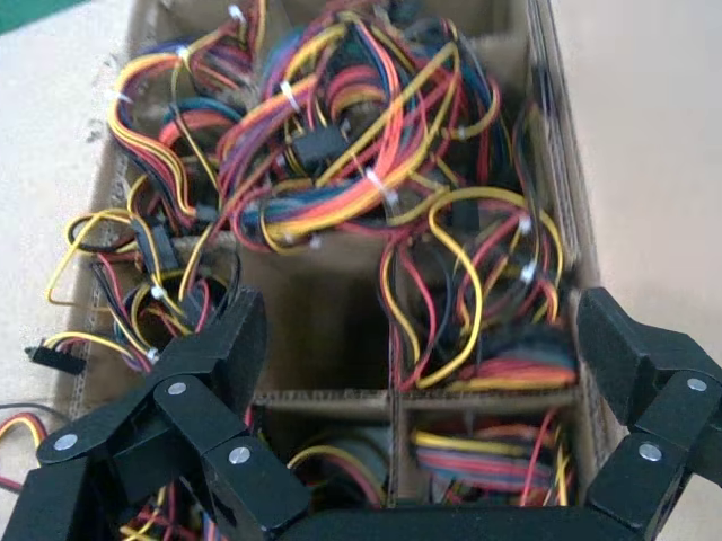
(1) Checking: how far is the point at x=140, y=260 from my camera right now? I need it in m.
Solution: Roughly 0.283 m from the viewpoint.
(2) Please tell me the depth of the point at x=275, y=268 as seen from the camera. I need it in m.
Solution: That's 0.292 m.
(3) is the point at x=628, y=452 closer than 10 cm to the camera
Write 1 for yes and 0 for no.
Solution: 1
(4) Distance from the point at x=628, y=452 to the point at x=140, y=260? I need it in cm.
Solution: Just about 26.7 cm.
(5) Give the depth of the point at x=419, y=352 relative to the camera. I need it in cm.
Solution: The depth is 21.2 cm.
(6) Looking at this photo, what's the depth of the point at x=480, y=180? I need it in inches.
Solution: That's 11.8 in.
